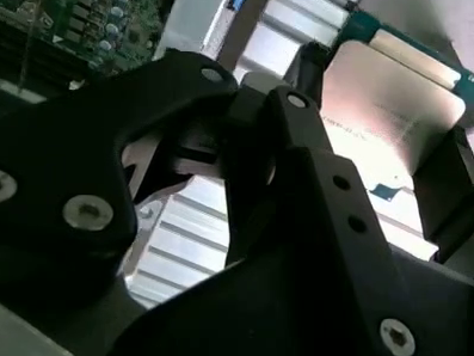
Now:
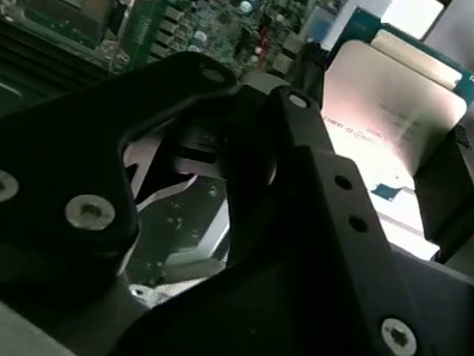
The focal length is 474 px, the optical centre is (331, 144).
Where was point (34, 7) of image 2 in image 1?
out of view
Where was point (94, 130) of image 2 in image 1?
on the gripper
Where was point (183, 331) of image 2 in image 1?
on the gripper
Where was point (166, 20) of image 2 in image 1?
out of view
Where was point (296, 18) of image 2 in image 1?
out of view
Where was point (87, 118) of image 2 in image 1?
on the gripper
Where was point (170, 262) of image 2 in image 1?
hidden
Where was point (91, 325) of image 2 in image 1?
on the gripper
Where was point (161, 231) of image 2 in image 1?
hidden
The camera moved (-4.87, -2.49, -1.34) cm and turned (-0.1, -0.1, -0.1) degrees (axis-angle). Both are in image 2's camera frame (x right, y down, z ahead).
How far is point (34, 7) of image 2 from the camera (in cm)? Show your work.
In image 1: out of view, so can't triangulate
Estimated depth ≈ 32.8 cm
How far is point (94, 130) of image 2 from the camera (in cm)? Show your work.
In image 1: it moves with the camera, so can't triangulate
Estimated depth ≈ 8.0 cm
